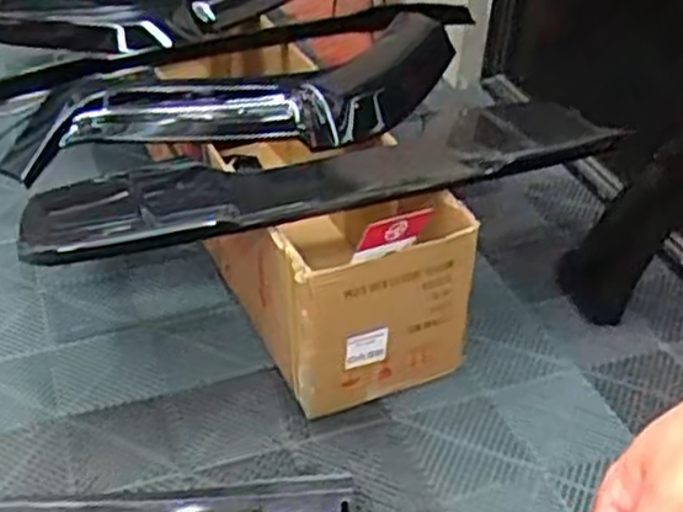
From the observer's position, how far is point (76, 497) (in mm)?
1416

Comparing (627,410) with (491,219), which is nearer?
(627,410)

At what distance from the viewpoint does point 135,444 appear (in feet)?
5.054

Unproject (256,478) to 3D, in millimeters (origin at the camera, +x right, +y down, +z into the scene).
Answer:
(-144, 373, 1486)

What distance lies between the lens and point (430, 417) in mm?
1604

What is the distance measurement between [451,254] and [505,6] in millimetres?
1132

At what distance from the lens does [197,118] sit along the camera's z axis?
1.694 metres

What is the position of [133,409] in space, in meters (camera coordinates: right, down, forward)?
(-0.386, 0.285, 1.616)

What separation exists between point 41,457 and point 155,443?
200 millimetres

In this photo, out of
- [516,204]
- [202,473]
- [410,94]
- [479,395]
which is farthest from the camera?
[516,204]

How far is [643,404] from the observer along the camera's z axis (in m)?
1.685

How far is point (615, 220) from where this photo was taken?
1615 mm

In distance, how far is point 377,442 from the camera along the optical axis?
61.22 inches

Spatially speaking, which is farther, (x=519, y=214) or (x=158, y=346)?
(x=519, y=214)

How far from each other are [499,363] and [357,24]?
884 mm

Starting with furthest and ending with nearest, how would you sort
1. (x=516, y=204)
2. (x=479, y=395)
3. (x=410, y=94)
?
(x=516, y=204), (x=410, y=94), (x=479, y=395)

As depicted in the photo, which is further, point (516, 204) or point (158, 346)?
point (516, 204)

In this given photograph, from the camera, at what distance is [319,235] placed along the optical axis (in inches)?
72.63

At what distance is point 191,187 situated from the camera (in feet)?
5.768

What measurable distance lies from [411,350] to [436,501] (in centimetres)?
26.3

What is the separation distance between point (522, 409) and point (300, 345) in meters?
0.437

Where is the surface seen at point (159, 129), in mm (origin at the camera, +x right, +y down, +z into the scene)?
(-354, -246, 1685)

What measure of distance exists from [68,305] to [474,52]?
4.074 feet
